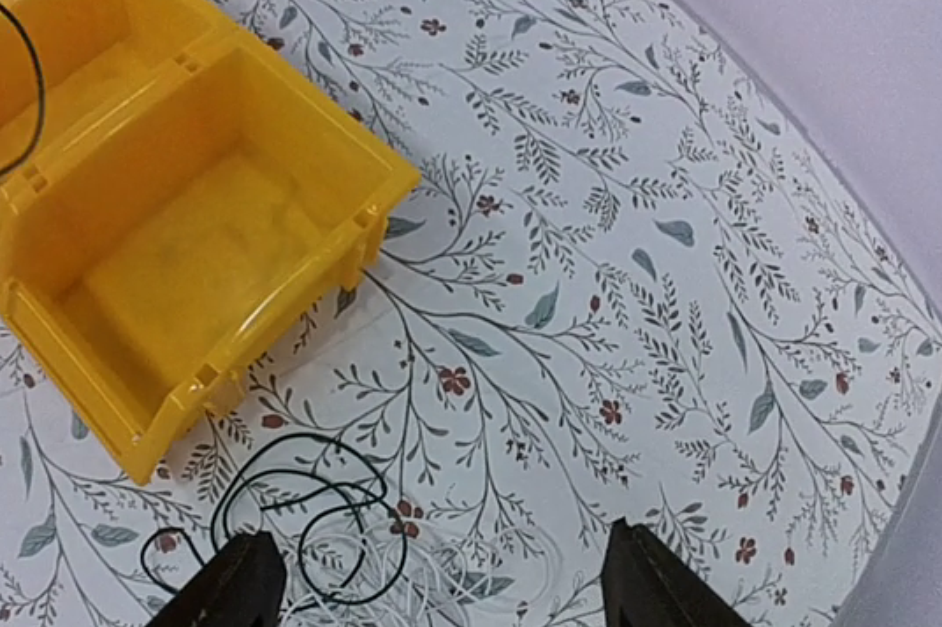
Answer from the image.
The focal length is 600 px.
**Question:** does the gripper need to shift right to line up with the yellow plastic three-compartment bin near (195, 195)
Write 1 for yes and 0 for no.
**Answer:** 0

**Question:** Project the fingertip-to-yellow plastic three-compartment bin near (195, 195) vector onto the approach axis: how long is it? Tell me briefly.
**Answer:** The yellow plastic three-compartment bin near (195, 195) is 0.232 m ahead.

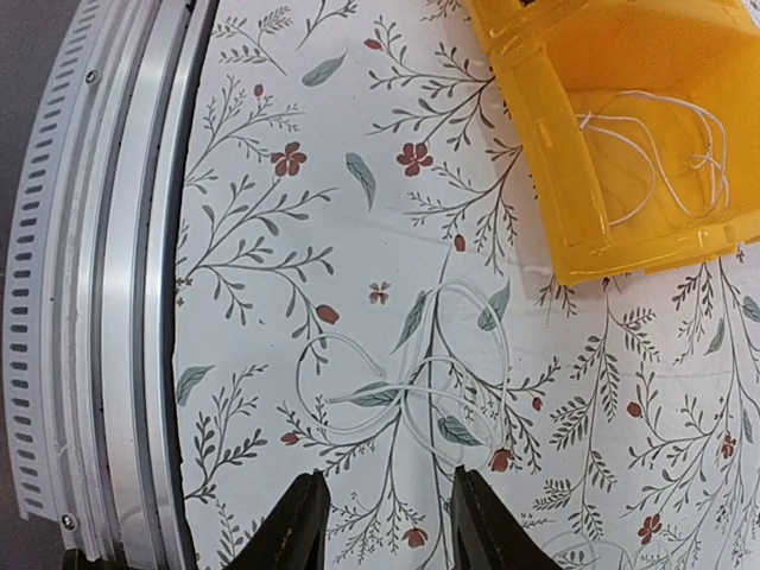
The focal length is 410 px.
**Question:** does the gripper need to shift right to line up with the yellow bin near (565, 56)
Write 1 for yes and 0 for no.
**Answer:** 1

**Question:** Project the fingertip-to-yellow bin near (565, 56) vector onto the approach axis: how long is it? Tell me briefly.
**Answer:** The yellow bin near (565, 56) is 0.134 m ahead.

